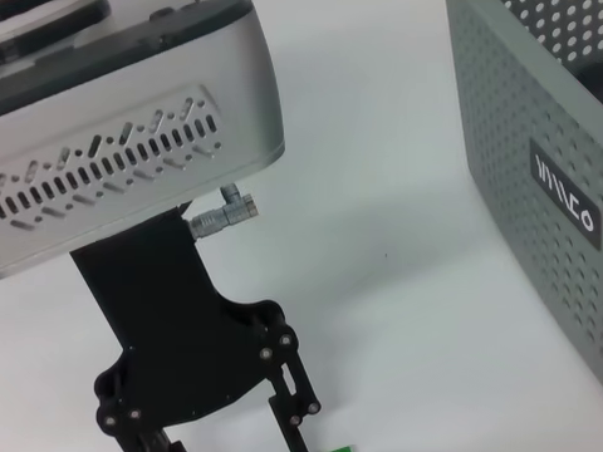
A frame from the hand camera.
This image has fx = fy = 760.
I'd like the distance from the camera to point (489, 357). about 38.0cm
Could you check which is nearer to the camera, point (250, 430) or point (119, 209)? point (119, 209)
what is distance of point (568, 170) to the camera about 29.4cm
Which object has the greater depth, point (408, 204) or point (494, 352)? point (408, 204)
